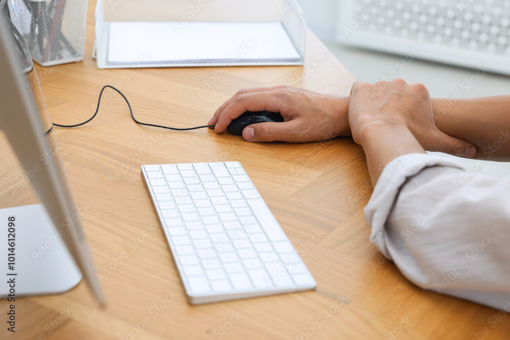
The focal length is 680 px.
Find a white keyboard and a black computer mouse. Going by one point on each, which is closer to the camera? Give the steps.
White keyboard: pixel (223, 233), depth ≈ 67.5 cm
Black computer mouse: pixel (252, 120), depth ≈ 87.0 cm
Compare the depths: 67.5 < 87.0
Closer: white keyboard
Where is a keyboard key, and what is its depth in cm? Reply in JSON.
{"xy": [267, 220], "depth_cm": 70.1}
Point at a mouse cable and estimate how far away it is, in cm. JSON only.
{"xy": [131, 115], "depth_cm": 90.9}
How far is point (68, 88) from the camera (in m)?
0.98
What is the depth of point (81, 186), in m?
0.75
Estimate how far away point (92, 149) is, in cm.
82.8
